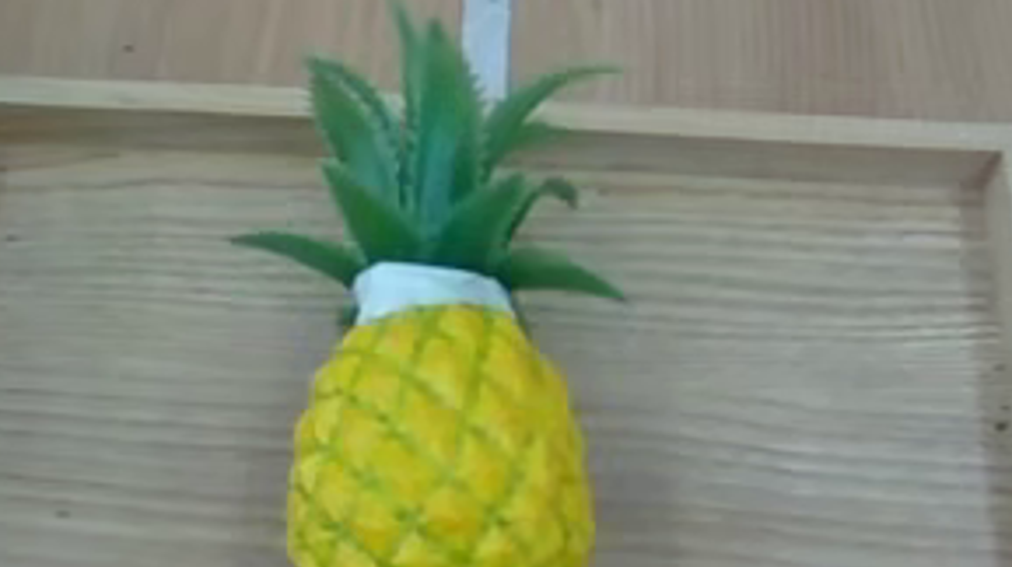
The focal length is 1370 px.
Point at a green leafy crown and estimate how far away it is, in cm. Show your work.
Location: (428, 194)
Edge pixels: (430, 265), (443, 27)
Apparent size = √((443 − 430)² + (265 − 27)²) = 238 px
Real size ≈ 4.6 cm
Depth = focal length × real size ÷ apparent size = 1370 × 4.6 ÷ 238 = 26.5 cm
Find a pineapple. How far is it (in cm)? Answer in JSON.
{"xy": [435, 509], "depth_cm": 23.6}
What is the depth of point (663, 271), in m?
0.321
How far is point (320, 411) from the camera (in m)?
0.253
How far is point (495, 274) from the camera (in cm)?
27.4
